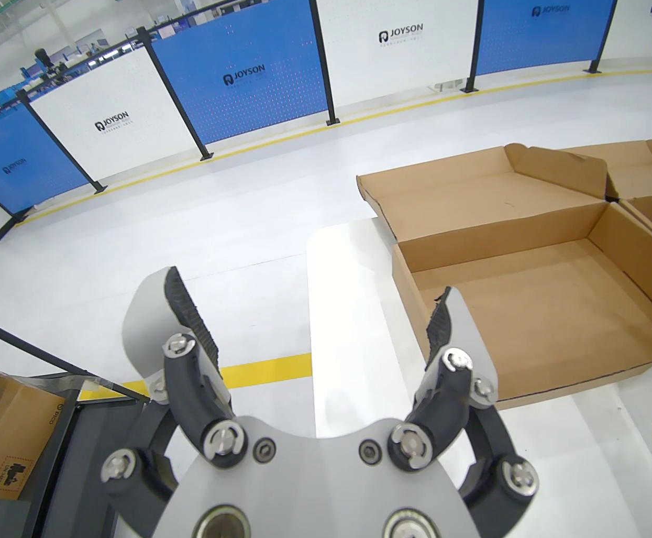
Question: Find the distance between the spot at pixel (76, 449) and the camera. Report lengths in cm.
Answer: 64

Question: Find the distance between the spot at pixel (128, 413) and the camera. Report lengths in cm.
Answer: 71

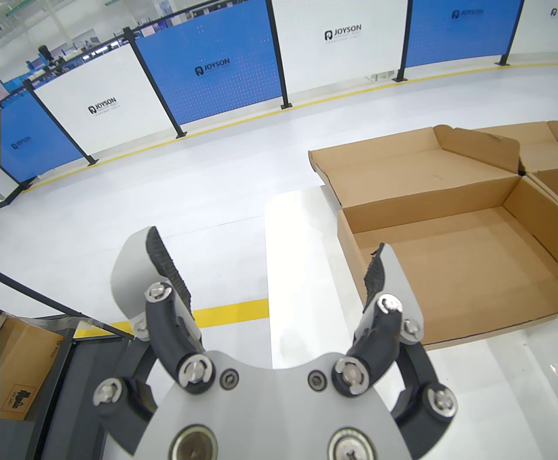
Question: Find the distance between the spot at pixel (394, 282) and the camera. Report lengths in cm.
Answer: 10

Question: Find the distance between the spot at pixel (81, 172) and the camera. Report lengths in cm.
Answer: 282

